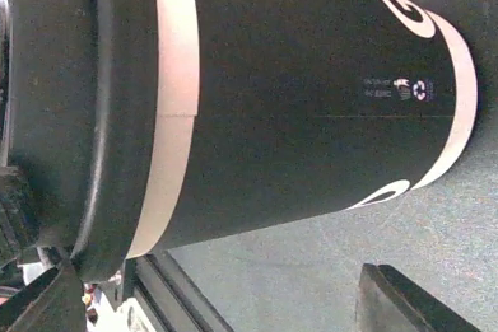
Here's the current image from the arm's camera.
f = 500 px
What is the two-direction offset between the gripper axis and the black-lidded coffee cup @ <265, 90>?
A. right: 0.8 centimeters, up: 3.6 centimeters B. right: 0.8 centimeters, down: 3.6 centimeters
A. right: 0.8 centimeters, up: 3.6 centimeters
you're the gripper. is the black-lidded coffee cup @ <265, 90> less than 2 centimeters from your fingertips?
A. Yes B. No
B. No
